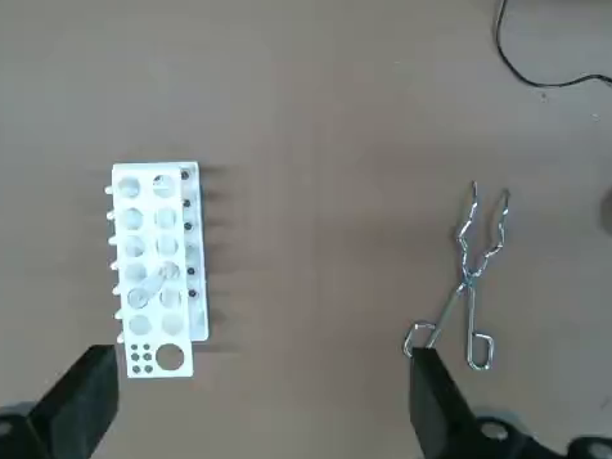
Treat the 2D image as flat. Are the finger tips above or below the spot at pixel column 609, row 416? above
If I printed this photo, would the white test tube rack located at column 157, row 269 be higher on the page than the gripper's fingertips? yes
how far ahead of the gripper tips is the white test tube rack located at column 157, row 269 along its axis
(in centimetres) 34.5 centimetres
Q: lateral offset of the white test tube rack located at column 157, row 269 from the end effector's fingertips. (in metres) left: 0.137 metres
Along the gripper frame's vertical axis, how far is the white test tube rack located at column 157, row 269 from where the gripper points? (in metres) down: 0.073 metres
